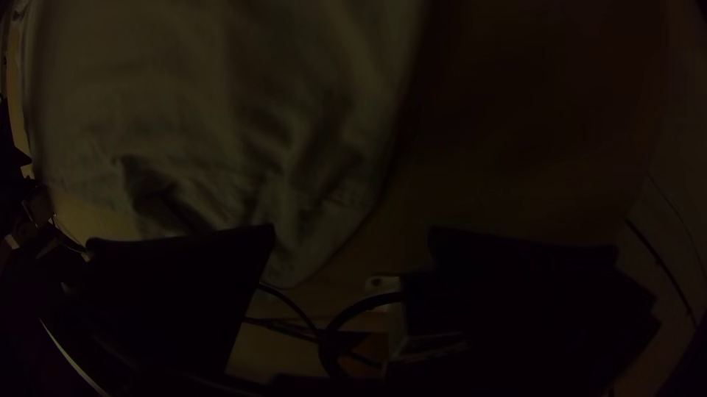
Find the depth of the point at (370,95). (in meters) 0.118 meters
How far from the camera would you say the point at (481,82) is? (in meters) 0.114 meters
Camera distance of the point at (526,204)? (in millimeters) 148 millimeters
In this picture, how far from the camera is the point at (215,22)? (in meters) 0.103 meters
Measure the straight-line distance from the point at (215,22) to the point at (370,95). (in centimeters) 9.2 centimeters
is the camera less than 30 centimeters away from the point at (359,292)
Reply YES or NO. YES
